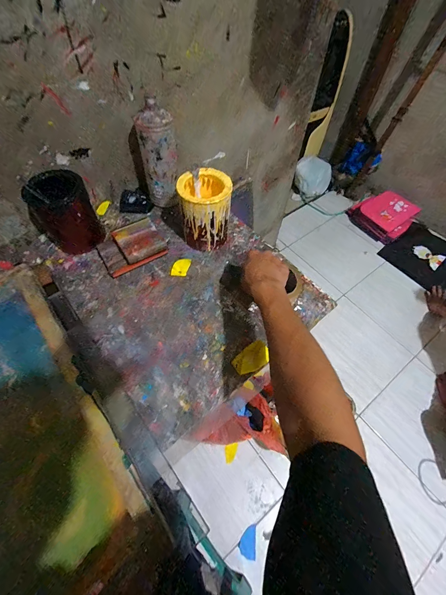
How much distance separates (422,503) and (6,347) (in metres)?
1.248

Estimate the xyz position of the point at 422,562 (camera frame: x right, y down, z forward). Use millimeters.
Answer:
(598, 796, 799)

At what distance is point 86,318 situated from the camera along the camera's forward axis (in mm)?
511

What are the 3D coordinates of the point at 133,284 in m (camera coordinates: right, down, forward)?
(-0.188, -0.027, 0.560)

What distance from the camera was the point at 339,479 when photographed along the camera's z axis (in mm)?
227

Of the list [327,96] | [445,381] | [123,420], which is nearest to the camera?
[123,420]

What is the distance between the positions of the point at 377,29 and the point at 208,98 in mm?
1150

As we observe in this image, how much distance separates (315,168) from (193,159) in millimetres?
1014

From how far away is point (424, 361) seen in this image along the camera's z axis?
110.7 centimetres

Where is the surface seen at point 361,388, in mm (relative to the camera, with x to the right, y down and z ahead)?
(560, 369, 1076)

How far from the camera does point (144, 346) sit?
1.619 feet

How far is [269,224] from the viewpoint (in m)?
1.191

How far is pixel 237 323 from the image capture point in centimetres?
51.7

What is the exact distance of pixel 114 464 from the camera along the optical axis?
366mm

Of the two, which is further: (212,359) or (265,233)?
(265,233)

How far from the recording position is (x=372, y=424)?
3.304 feet

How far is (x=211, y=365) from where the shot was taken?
1.571 feet

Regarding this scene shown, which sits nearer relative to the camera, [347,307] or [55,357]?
[55,357]

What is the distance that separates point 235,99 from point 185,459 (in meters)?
1.100

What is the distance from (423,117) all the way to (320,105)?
0.467 meters

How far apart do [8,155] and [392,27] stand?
1.587 meters

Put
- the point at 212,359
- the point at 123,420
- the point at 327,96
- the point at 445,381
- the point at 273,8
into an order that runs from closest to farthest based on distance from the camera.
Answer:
the point at 123,420 → the point at 212,359 → the point at 273,8 → the point at 445,381 → the point at 327,96
